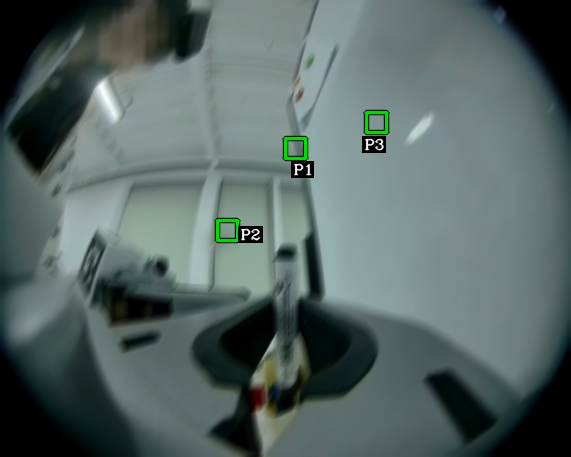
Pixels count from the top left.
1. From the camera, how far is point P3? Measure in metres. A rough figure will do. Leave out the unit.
0.1
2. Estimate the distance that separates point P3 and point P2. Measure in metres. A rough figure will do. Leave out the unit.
1.7
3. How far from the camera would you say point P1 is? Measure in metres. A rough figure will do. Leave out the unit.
1.6
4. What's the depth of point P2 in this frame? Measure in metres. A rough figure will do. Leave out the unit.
1.6
